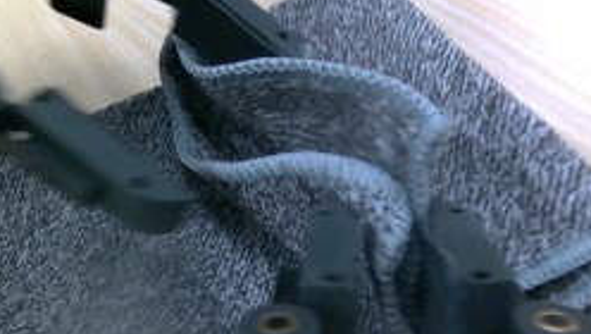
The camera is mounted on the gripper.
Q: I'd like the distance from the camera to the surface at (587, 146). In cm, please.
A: around 14.8cm
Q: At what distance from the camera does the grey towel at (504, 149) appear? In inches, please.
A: around 5.5in
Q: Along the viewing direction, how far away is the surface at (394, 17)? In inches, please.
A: around 7.8in
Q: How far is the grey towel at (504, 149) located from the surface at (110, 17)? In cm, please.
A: around 20.8cm
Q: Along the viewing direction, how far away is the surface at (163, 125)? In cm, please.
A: around 19.1cm
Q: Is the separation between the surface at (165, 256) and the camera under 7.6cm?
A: no
